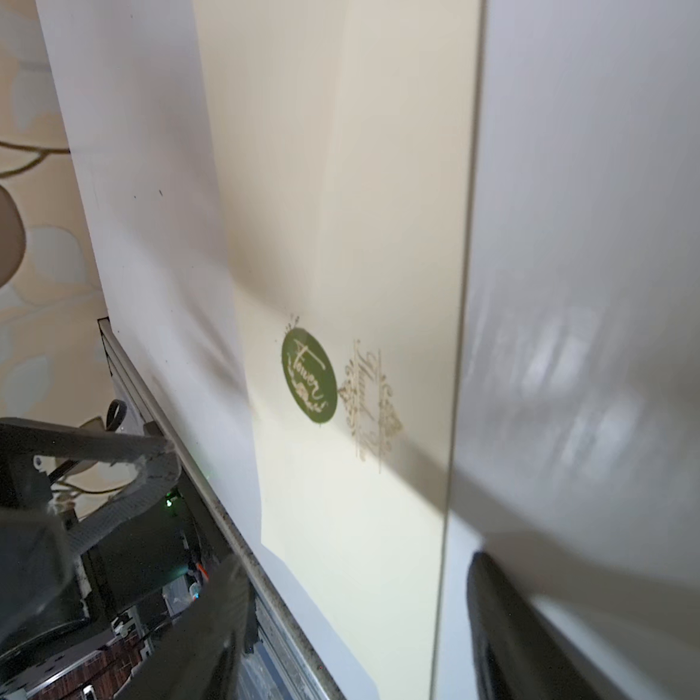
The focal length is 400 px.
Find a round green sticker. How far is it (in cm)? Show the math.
Position in the image: (308, 370)
Edges: (291, 329), (327, 421)
Size in pixels = √((327 − 291)² + (421 − 329)²) = 99 px
Real size ≈ 3.1 cm
Distance = focal length × real size ÷ size in pixels = 400 × 3.1 ÷ 99 = 12.5 cm
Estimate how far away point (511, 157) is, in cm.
6.4
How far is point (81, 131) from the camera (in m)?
0.326
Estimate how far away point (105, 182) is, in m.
0.303
